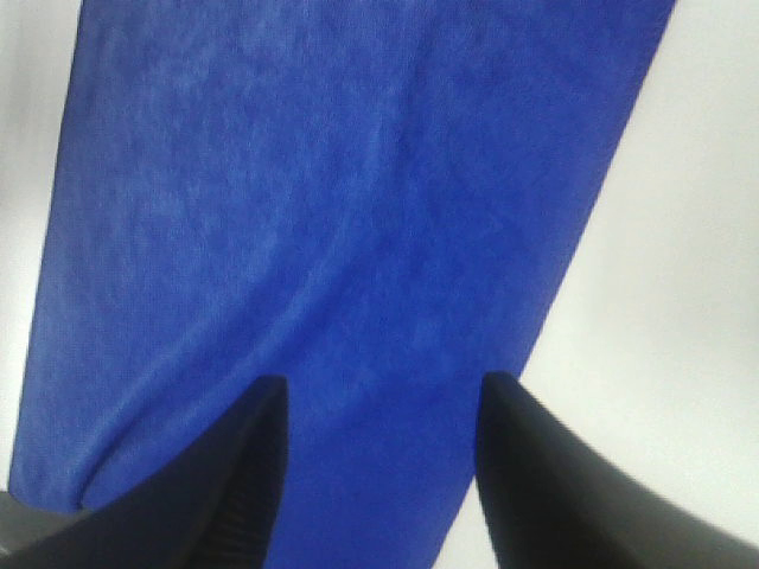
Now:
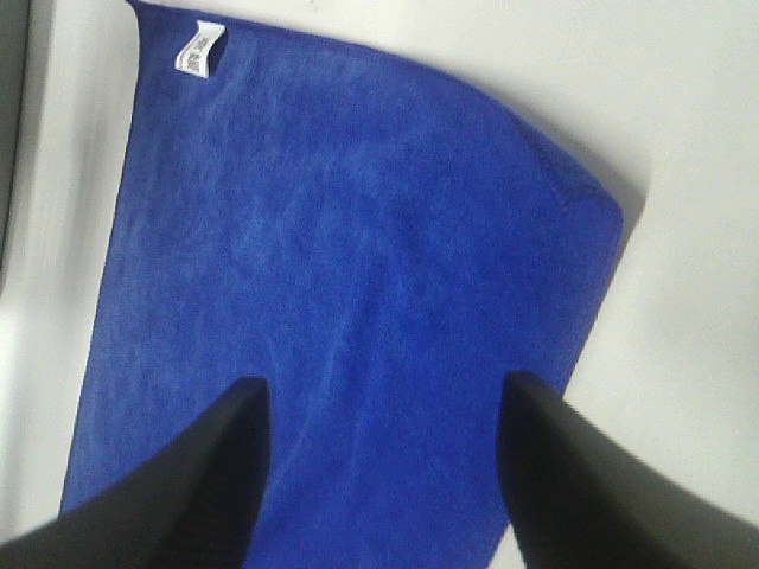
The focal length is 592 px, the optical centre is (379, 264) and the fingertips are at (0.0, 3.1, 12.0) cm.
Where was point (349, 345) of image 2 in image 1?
[400, 111]
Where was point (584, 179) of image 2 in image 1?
out of view
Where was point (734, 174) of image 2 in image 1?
out of view
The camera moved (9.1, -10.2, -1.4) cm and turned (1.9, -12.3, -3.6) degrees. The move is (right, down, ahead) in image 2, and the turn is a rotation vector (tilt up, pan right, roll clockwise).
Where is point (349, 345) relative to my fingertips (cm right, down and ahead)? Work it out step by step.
Same point in image 1: (400, 111)
Lens distortion: small
Without the rotation = (400, 111) rotated by (-1.9, 12.3, 3.6) degrees = (539, 133)
Parallax in y = 133 − 345 = -212 px
Pixels from centre = 133 − 264 = -131 px
Depth = (focal length × move down − pixels from centre × move ahead) ÷ parallax = (592 × (-10.2) − (-131) × (-1.4)) ÷ (-212) = (-6038.4 − 183.4) ÷ (-212) = -6221.8 ÷ (-212) = 29.3 cm
Right of the camera = (x − centre x) × depth ÷ focal length = (349 − 379) × 29.3 ÷ 592 = -1.5 cm
Down from the camera = (y − centre y) × depth ÷ focal length = (345 − 264) × 29.3 ÷ 592 = 4.0 cm
From the fingertips = (right, down, depth) − fingertips = (-1.5, 4.0, 29.3) − (0.0, 3.1, 12.0) = (-1.5, 0.9, 17.3) cm
Would closing now pinch that exact spot? no
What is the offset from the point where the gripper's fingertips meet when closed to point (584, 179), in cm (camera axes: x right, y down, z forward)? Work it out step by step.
Same point in image 1: out of view, so can't triangulate
Depth by eye ≈ 23.2 cm
Right of the camera = (x − centre x) × depth ÷ focal length = (584 − 379) × 23.2 ÷ 592 = 8.0 cm
Down from the camera = (y − centre y) × depth ÷ focal length = (179 − 264) × 23.2 ÷ 592 = -3.3 cm
From the fingertips = (right, down, depth) − fingertips = (8.0, -3.3, 23.2) − (0.0, 3.1, 12.0) = (8.0, -6.4, 11.2) cm
Would closing now pinch that exact spot? no
